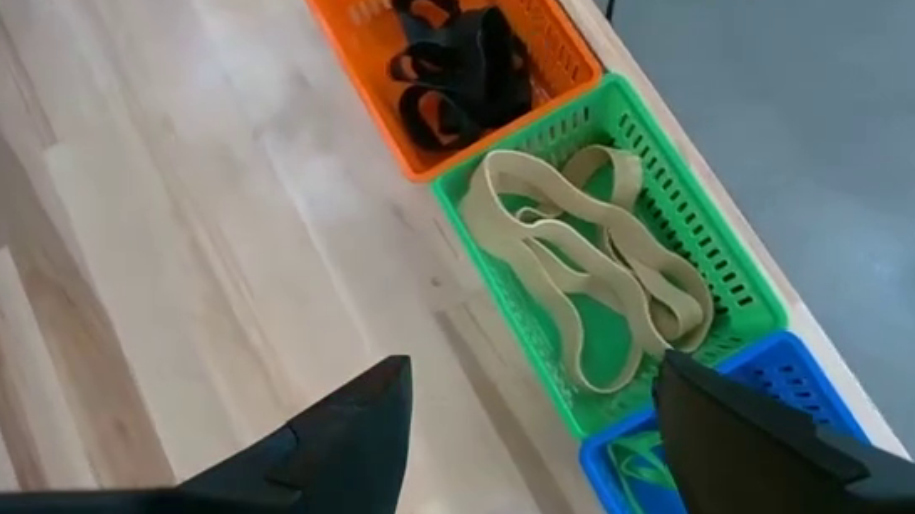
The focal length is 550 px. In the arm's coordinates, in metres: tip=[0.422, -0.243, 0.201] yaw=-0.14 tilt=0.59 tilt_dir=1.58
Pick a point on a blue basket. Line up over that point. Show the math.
Blue basket: at (776, 367)
Spot straight below the gripper: (542, 396)
Offset right in the picture ~ 0.113 m
Offset up in the picture ~ 0.014 m
Picture right, in the arm's axes = (cos(yaw), sin(yaw)) = (cos(-0.14), sin(-0.14)) = (0.990, -0.140)
Picture up, in the arm's axes = (-sin(yaw), cos(yaw)) = (0.140, 0.990)
Move = offset right * picture right + offset up * picture up = 0.113 * (0.990, -0.140) + 0.014 * (0.140, 0.990) = (0.114, -0.002) m
New position = tip + move = (0.422, -0.243) + (0.114, -0.002) = (0.536, -0.245) m
Distance to move = sqrt(0.114**2 + (-0.002)**2) = 0.114 m
Already lined up (within 0.02 m)? 0.114 >= 0.02, so no
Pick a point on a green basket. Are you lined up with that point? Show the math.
Green basket: at (605, 118)
Spot straight below the gripper: (542, 396)
Offset right in the picture ~ 0.037 m
Offset up in the picture ~ 0.149 m
Picture right, in the arm's axes = (cos(yaw), sin(yaw)) = (cos(-0.14), sin(-0.14)) = (0.990, -0.140)
Picture up, in the arm's axes = (-sin(yaw), cos(yaw)) = (0.140, 0.990)
Move = offset right * picture right + offset up * picture up = 0.037 * (0.990, -0.140) + 0.149 * (0.140, 0.990) = (0.057, 0.142) m
New position = tip + move = (0.422, -0.243) + (0.057, 0.142) = (0.479, -0.101) m
Distance to move = sqrt(0.057**2 + 0.142**2) = 0.153 m
Lined up (within 0.02 m)? 0.153 >= 0.02, so no
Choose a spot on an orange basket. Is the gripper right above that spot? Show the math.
Orange basket: at (367, 20)
Spot straight below the gripper: (542, 396)
Offset right in the picture ~ -0.107 m
Offset up in the picture ~ 0.234 m
Picture right, in the arm's axes = (cos(yaw), sin(yaw)) = (cos(-0.14), sin(-0.14)) = (0.990, -0.140)
Picture up, in the arm's axes = (-sin(yaw), cos(yaw)) = (0.140, 0.990)
Move = offset right * picture right + offset up * picture up = -0.107 * (0.990, -0.140) + 0.234 * (0.140, 0.990) = (-0.073, 0.247) m
New position = tip + move = (0.422, -0.243) + (-0.073, 0.247) = (0.349, 0.004) m
Distance to move = sqrt((-0.073)**2 + 0.247**2) = 0.258 m
Lined up (within 0.02 m)? 0.258 >= 0.02, so no
